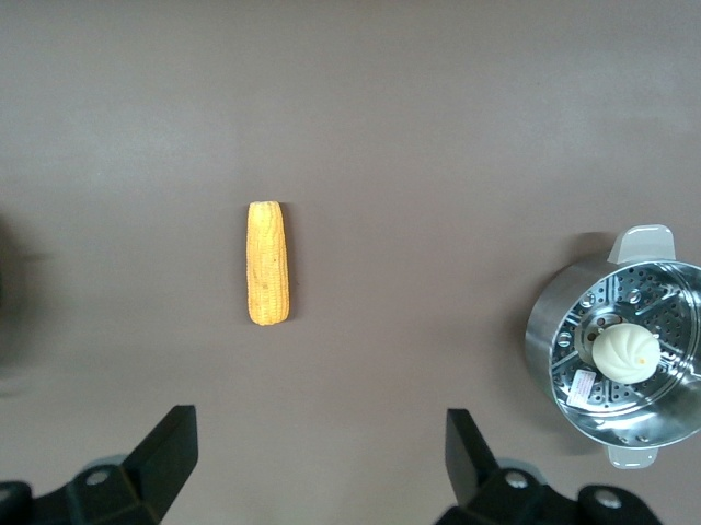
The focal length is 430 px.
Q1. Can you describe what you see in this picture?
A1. An ear of corn lies on a plain greyish surface, with a metal pot holding a white bun-like object to the right and two black gripper fingers at the bottom edge.

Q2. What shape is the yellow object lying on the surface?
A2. It is a long, narrow cylinder with rounded edges that tapers slightly at one end.

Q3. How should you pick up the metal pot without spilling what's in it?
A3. Grip it firmly by its side handles and keep it level as you lift.

Q4. the pale bun at (625,350) further than 110cm from cam
A4. Nope.

